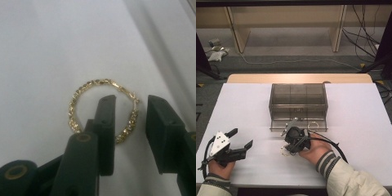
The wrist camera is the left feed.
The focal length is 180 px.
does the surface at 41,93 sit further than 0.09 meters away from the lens Yes.
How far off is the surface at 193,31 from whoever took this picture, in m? Roughly 0.122 meters.
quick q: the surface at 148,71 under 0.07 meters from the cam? No.
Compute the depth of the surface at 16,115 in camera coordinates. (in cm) Around 11.8 centimeters.
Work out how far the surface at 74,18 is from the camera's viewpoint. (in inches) Close to 5.1 inches.
